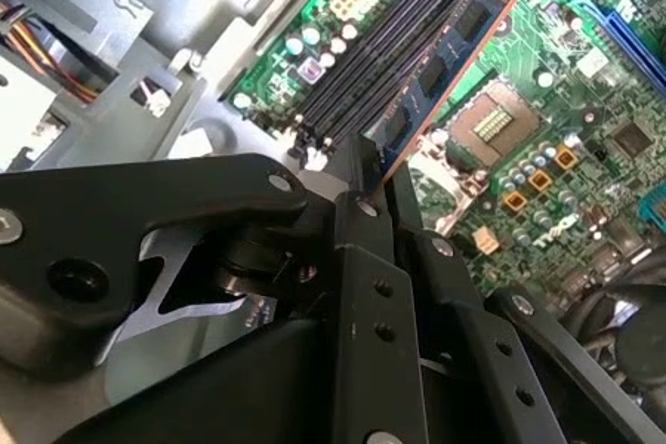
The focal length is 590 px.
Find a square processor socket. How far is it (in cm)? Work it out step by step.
Pixel: (496, 125)
Endpoints: (467, 152), (520, 99)
Apparent size = sqrt((520 - 467)^2 + (152 - 99)^2) = 75 px
True size ≈ 3.9 cm
Distance = focal length * true size / apparent size = 590 * 3.9 / 75 = 30.7 cm
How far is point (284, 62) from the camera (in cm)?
30.3
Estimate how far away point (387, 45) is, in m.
0.294
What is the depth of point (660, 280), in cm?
29.6
